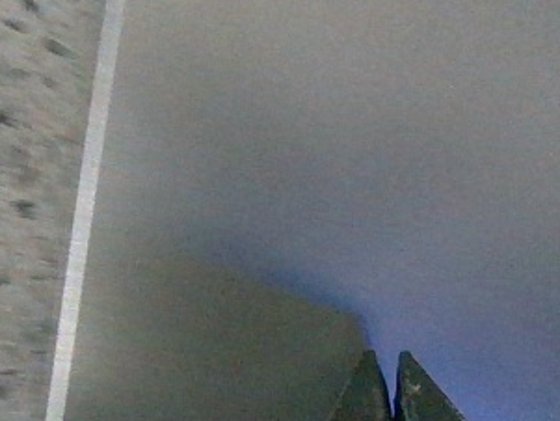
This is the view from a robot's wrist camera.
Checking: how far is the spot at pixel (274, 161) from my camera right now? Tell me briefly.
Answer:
Somewhere near 9.7 centimetres.
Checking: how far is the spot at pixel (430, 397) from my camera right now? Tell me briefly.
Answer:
Somewhere near 8.3 centimetres.
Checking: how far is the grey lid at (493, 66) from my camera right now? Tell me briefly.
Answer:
Somewhere near 11.3 centimetres.
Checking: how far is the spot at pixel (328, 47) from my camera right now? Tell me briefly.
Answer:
Somewhere near 10.0 centimetres.
